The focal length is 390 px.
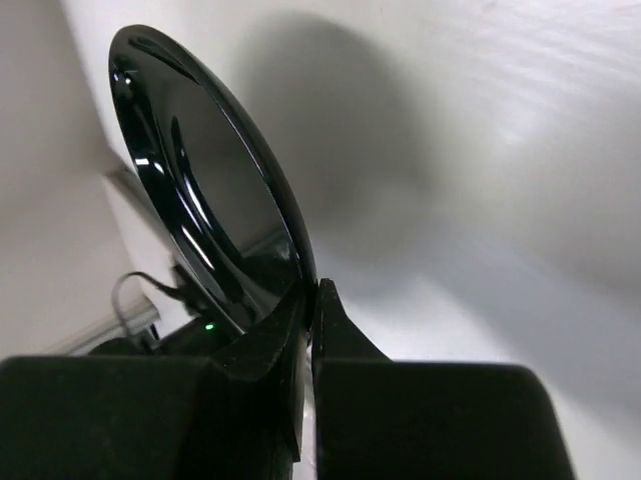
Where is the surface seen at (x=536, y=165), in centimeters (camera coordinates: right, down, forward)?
(6.2, -2.2, 11.7)

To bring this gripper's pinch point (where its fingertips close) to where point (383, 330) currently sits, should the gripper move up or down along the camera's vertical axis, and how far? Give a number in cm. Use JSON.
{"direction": "down", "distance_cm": 3.3}

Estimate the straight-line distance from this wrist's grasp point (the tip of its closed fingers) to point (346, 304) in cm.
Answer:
8.9

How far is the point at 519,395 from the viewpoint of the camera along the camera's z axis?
3.2cm

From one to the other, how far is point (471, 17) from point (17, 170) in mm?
554

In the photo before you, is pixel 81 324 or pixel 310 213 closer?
pixel 310 213

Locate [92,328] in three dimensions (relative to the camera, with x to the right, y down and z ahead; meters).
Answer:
(-0.419, 0.162, 0.689)

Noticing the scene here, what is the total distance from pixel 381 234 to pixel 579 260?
0.083m

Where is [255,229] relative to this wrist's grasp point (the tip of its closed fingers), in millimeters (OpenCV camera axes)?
(-28, -23, 33)

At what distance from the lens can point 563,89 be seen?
103mm

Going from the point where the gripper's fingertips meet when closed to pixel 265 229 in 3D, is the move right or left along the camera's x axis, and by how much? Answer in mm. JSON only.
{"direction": "left", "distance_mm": 22}

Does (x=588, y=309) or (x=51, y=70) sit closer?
(x=588, y=309)

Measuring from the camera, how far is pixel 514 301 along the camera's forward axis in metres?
0.145

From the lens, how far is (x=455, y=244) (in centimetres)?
15.4

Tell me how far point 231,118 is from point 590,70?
0.309 ft

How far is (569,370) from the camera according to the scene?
0.140 meters

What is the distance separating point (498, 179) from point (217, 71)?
0.170 meters

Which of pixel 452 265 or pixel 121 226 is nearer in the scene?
pixel 452 265

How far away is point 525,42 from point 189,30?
0.192 m

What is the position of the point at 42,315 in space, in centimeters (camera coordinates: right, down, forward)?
(-45.2, 12.4, 61.2)

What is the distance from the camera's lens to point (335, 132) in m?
0.175

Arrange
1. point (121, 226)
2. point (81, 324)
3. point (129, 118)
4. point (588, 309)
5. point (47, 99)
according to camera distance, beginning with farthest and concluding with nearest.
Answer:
point (81, 324) > point (121, 226) > point (47, 99) > point (129, 118) > point (588, 309)

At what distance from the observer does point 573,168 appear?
110 millimetres

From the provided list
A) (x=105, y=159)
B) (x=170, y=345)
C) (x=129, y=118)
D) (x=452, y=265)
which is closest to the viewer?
(x=452, y=265)

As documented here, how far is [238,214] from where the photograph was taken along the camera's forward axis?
0.615ft

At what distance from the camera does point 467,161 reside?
0.438 ft

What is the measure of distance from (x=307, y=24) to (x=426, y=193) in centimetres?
8.4
